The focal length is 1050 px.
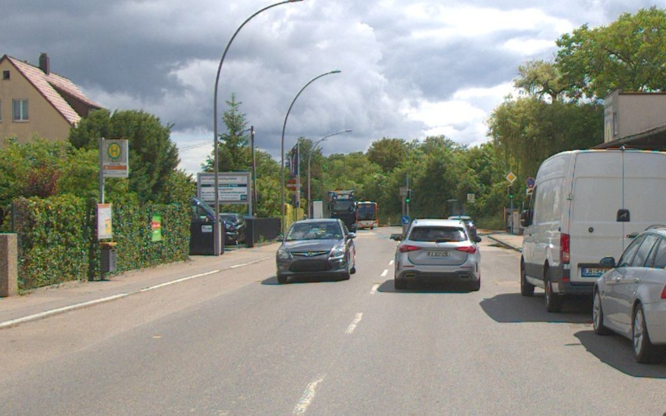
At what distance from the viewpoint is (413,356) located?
37.1ft

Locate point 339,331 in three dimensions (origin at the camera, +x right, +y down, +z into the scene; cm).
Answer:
(10, 154, 1378)

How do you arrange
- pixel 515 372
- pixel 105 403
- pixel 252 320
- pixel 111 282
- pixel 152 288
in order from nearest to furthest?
1. pixel 105 403
2. pixel 515 372
3. pixel 252 320
4. pixel 152 288
5. pixel 111 282

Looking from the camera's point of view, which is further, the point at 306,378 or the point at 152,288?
the point at 152,288

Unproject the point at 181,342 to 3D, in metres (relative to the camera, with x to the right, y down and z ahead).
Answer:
(-1.84, 1.57, 13.15)

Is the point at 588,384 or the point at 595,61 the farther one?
the point at 595,61

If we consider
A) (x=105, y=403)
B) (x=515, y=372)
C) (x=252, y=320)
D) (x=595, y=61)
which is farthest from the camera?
(x=595, y=61)

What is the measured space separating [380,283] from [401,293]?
124 inches

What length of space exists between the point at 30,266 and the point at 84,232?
135 inches

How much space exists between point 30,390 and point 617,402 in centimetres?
527

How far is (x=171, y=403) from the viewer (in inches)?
345

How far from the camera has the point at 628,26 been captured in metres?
69.5

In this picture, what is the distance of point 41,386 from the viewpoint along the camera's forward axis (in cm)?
998

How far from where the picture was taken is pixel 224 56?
42831 mm

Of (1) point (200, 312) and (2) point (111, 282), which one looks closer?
(1) point (200, 312)

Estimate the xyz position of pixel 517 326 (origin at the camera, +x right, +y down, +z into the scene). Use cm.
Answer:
(258, 159, 1457)

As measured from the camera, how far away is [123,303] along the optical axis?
2075 centimetres

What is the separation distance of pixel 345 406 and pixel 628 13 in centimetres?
6698

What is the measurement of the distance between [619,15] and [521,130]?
1044cm

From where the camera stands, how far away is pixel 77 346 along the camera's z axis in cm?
1323

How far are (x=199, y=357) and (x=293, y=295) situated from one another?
28.5 feet

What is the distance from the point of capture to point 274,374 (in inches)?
404

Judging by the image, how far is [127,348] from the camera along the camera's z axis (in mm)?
12810
